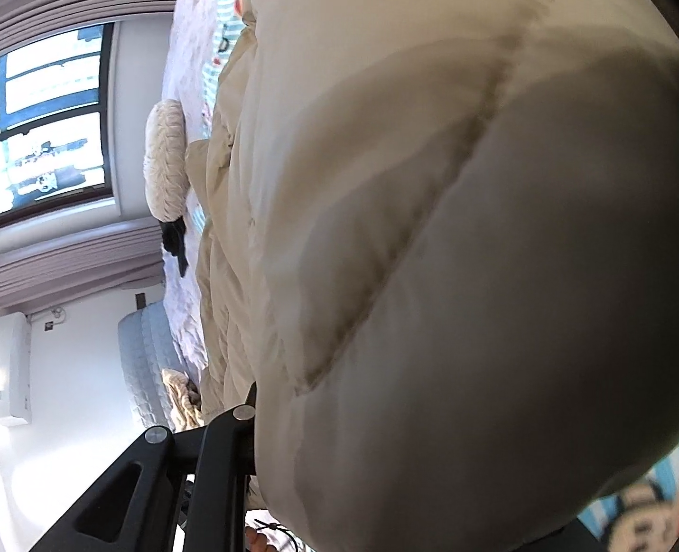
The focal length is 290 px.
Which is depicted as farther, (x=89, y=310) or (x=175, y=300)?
(x=89, y=310)

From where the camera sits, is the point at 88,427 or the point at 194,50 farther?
the point at 88,427

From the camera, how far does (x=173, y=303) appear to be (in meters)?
1.332

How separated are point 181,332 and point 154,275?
46.52 inches

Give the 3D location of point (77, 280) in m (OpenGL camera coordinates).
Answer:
(-1.991, -0.014, -1.553)

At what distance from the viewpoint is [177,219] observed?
826 mm

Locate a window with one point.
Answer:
[41, 126]

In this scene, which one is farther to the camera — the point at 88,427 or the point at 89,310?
the point at 89,310

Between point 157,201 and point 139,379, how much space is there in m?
1.246

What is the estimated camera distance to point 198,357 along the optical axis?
1132mm

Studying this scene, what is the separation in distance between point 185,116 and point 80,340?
1974 millimetres

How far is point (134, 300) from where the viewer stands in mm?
1912

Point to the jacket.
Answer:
[468, 269]

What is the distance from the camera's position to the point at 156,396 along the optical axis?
1260 millimetres

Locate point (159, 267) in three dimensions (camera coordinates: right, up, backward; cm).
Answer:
(-147.0, 8.0, -206.1)

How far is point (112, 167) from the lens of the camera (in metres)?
1.372

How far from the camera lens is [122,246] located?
1.651 metres

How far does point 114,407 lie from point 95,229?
121.2 centimetres

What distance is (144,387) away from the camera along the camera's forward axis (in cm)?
128.8
